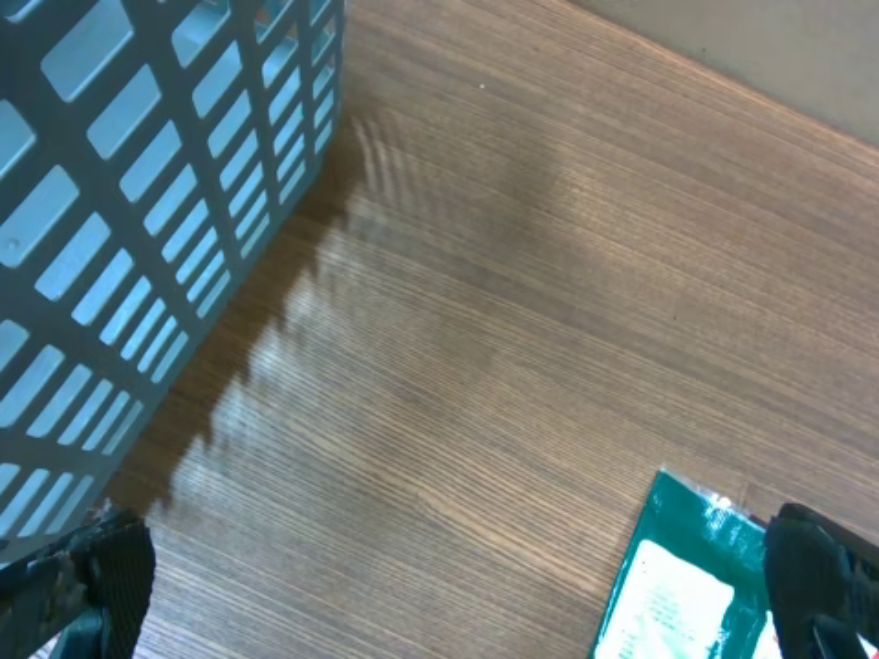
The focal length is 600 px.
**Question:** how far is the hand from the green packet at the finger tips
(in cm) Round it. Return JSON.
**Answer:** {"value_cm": 26}

